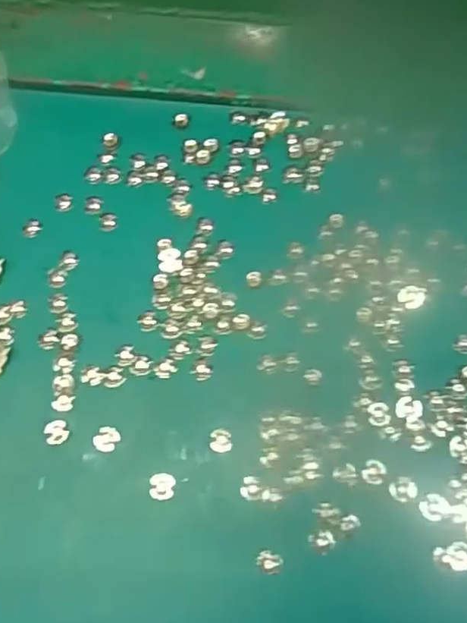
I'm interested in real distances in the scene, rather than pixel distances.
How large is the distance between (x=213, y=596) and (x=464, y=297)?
0.183 metres

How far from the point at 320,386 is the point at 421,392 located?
0.157ft

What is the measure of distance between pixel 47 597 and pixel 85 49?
0.286 metres

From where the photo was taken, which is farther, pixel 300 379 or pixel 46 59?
pixel 46 59

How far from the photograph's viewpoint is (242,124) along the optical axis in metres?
0.329

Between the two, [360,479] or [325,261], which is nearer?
[360,479]

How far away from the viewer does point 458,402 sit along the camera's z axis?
284mm

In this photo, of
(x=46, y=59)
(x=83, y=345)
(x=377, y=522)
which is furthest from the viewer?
(x=46, y=59)

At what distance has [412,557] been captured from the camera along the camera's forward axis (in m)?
0.268

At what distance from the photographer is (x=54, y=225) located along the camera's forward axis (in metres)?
0.318

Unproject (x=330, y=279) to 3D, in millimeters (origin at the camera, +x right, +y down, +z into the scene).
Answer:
(49, -16, 303)

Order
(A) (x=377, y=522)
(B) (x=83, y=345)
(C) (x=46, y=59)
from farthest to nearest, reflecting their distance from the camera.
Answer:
1. (C) (x=46, y=59)
2. (B) (x=83, y=345)
3. (A) (x=377, y=522)

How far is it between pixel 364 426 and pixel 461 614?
3.42 inches

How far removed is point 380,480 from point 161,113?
0.735 feet

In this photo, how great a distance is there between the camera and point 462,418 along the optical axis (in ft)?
0.926

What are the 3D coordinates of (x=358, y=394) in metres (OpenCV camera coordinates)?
(0.060, 0.040, 0.287)

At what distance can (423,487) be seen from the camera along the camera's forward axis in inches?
10.83

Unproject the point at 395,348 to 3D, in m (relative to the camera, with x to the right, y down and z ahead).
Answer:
(0.079, 0.018, 0.293)

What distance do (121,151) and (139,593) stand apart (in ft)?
0.726

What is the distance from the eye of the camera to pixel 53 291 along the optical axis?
12.10 inches

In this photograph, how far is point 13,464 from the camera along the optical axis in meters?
0.286

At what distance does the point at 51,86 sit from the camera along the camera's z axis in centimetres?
32.9

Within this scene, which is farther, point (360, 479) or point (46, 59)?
point (46, 59)
